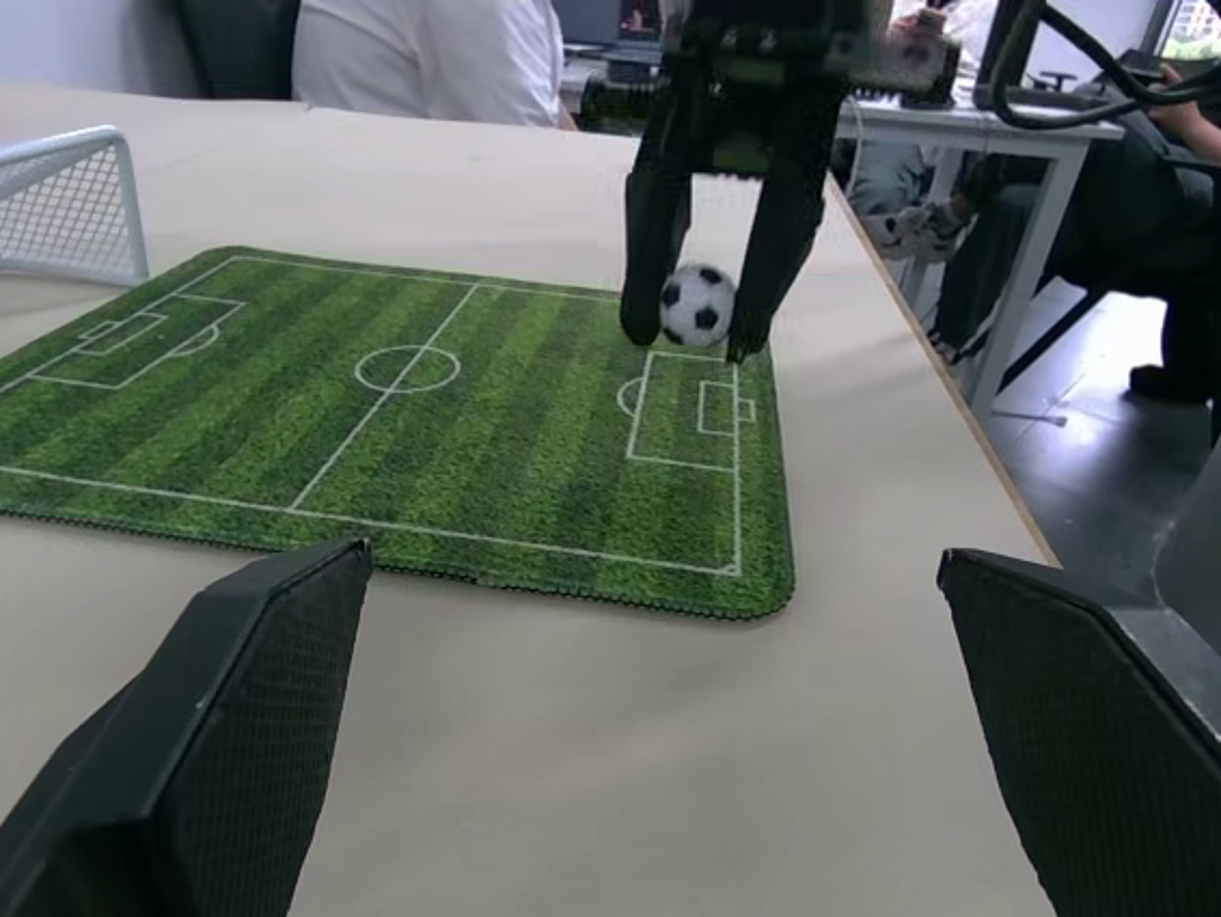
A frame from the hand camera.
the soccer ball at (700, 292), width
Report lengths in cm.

Just about 2.2 centimeters.

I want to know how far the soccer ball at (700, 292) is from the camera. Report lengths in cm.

Roughly 25.2 centimeters.

